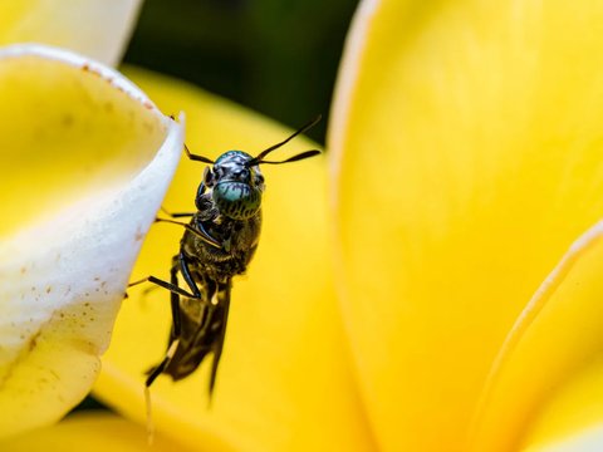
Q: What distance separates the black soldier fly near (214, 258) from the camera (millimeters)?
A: 108 mm
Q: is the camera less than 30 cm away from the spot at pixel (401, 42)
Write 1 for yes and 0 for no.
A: 1
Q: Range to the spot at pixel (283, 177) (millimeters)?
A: 128 mm
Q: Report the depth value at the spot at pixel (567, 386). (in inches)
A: 4 in
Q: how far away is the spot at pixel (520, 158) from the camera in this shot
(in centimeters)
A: 11 cm
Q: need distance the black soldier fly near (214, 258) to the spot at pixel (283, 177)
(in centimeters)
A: 2 cm
